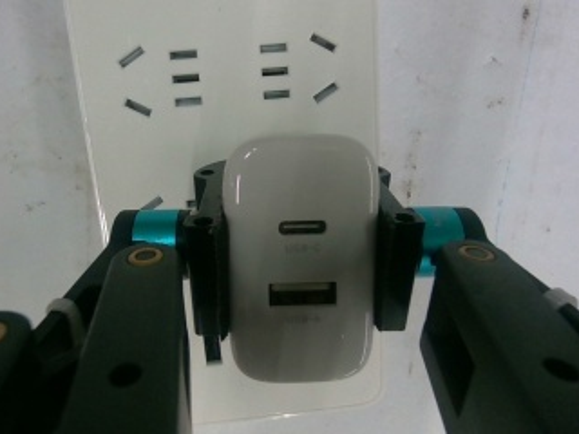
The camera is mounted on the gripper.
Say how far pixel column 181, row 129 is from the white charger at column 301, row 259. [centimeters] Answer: Approx. 5.4 centimeters.
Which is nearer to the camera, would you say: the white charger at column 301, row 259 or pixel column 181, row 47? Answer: The white charger at column 301, row 259.
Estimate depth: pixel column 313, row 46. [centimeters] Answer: Approx. 11.2 centimeters.
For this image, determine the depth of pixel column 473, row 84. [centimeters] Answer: Approx. 15.2 centimeters.
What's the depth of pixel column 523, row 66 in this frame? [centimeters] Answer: Approx. 15.4 centimeters.
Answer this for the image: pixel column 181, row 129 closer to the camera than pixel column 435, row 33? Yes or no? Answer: Yes.
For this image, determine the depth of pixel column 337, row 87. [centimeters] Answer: Approx. 11.5 centimeters.
